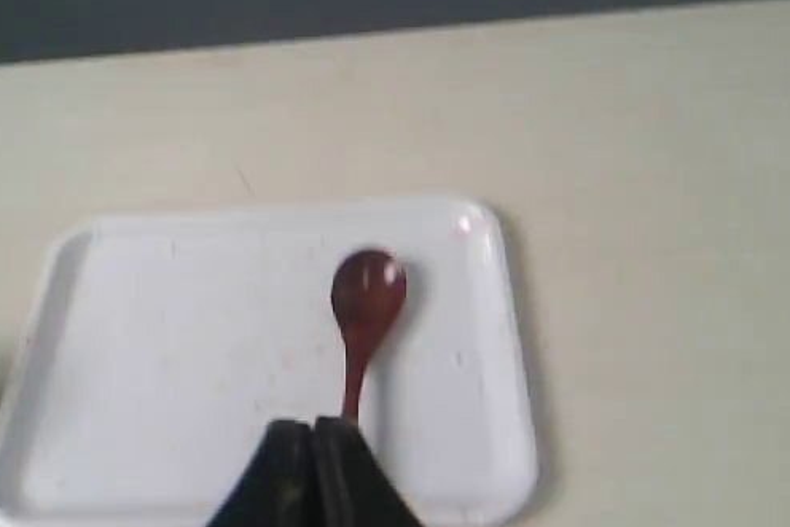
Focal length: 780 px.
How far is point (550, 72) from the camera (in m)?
0.529
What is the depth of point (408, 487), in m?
0.362
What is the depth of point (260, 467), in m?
0.098
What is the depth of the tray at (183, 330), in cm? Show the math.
Physical size ~ 26.3 cm
Opposite edges: (15, 372), (520, 362)
Size in the image = sqrt((520 - 15)**2 + (372 - 362)**2) = 505 px
Distance = focal length * physical size / size in the image = 780 * 26.3 / 505 = 40.6 cm
